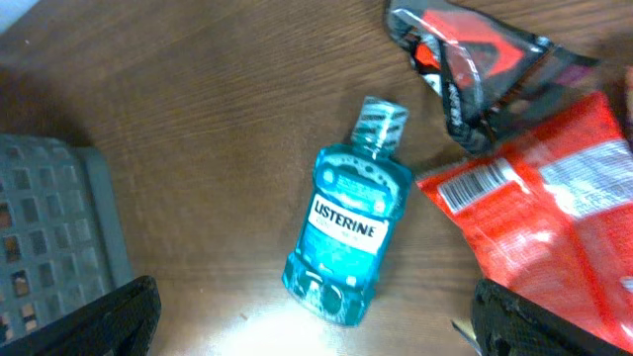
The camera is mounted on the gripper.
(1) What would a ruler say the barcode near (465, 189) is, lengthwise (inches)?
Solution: 1.7 in
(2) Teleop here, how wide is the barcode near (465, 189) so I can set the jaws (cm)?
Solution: 1.8 cm
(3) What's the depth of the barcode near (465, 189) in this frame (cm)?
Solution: 19.9 cm
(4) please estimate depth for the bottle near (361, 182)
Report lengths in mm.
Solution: 221 mm
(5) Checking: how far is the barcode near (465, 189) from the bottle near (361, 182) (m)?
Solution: 0.065 m
